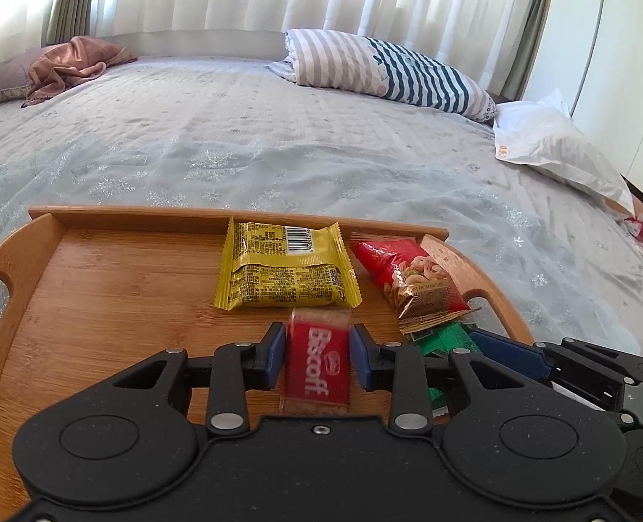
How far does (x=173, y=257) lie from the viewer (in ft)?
0.659

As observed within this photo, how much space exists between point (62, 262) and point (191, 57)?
4.323 ft

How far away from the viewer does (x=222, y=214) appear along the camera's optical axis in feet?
0.727

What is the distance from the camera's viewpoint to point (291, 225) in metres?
0.234

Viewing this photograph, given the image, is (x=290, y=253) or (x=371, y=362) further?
(x=290, y=253)

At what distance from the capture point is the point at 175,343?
0.507 ft

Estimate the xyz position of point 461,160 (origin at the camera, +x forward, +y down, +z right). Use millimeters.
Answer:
(592, -211, 295)

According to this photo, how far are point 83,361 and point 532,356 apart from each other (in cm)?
24.8

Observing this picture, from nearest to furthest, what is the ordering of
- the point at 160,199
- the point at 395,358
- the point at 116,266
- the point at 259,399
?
the point at 395,358, the point at 259,399, the point at 116,266, the point at 160,199

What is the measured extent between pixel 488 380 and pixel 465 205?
33.2 centimetres

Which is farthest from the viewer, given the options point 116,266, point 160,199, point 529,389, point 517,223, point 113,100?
point 113,100

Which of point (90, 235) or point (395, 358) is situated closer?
point (395, 358)

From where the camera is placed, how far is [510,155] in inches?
28.12

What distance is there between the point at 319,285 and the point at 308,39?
1032 millimetres

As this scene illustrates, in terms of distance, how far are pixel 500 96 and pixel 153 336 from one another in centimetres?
193.3

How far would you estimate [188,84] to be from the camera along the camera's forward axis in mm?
658

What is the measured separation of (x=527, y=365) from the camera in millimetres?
143

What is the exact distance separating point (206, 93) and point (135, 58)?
0.872 metres

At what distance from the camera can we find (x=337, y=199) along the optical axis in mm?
316

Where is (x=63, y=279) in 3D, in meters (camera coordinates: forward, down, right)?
(0.160, 0.014, -0.176)

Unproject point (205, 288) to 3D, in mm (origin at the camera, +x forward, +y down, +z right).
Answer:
(188, 17, -73)

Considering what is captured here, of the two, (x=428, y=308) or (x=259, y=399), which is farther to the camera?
(x=428, y=308)

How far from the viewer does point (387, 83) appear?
925 millimetres
